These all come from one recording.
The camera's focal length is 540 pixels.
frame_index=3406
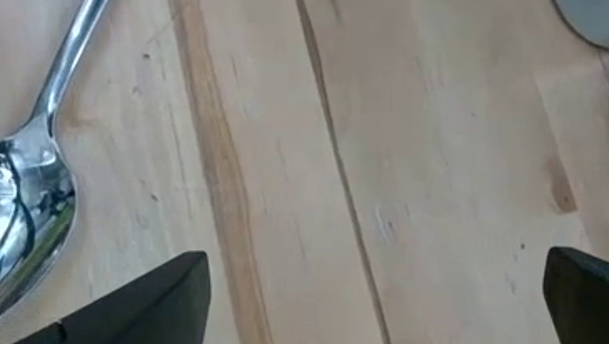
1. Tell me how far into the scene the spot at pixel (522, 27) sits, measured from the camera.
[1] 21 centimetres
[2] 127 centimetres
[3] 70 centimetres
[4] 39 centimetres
[1] 21 centimetres
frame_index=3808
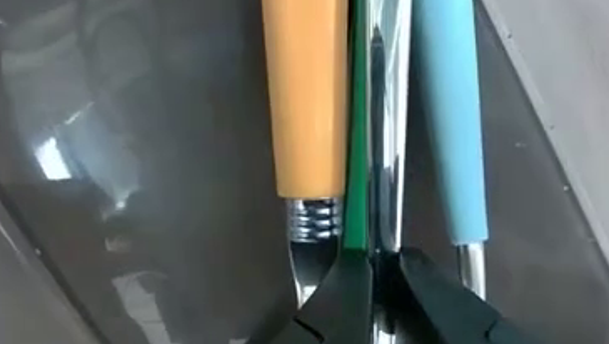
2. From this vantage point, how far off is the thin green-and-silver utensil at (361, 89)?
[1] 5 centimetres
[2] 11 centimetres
[2] 11 centimetres
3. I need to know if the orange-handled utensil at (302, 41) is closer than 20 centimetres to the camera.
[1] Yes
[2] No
[1] Yes
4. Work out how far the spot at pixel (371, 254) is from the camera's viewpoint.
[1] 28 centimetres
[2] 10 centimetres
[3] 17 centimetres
[2] 10 centimetres
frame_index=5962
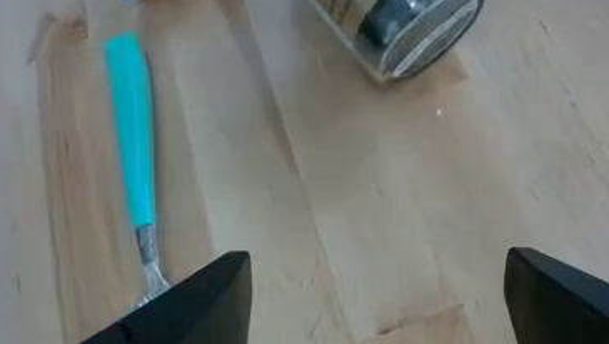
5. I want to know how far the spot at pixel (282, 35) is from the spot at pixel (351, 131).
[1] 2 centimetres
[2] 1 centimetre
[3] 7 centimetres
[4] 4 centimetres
[3] 7 centimetres
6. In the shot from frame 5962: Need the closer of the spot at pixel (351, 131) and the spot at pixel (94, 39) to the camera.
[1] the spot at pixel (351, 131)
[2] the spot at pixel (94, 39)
[1] the spot at pixel (351, 131)
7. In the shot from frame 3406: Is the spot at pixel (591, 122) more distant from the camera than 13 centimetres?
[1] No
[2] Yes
[2] Yes
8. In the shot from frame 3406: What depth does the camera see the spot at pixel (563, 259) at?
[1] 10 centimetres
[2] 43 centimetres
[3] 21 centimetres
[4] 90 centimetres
[1] 10 centimetres
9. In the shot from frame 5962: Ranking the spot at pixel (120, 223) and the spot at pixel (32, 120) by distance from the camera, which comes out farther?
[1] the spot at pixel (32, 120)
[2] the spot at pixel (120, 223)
[1] the spot at pixel (32, 120)
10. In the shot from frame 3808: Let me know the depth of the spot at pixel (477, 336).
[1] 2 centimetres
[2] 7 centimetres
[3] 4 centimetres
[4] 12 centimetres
[2] 7 centimetres
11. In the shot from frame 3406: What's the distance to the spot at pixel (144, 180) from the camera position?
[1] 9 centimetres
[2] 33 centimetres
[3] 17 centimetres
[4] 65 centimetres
[3] 17 centimetres
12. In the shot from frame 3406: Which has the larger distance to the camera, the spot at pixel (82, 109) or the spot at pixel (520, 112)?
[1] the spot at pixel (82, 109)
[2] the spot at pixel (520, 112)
[2] the spot at pixel (520, 112)
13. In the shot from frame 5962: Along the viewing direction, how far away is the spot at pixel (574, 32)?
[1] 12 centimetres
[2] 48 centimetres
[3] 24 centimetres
[3] 24 centimetres
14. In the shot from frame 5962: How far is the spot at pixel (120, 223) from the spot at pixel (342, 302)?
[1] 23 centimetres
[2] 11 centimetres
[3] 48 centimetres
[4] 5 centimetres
[2] 11 centimetres
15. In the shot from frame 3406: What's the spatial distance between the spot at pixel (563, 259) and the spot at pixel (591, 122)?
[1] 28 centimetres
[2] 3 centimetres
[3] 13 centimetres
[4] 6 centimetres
[3] 13 centimetres
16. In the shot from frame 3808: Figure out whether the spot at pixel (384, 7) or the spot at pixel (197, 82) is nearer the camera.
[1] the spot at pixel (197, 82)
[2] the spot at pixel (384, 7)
[2] the spot at pixel (384, 7)
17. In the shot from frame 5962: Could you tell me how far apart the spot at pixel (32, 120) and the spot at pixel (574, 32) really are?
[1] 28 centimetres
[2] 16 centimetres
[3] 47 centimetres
[1] 28 centimetres
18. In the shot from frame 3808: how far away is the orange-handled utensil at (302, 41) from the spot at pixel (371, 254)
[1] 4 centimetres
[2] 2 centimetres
[1] 4 centimetres
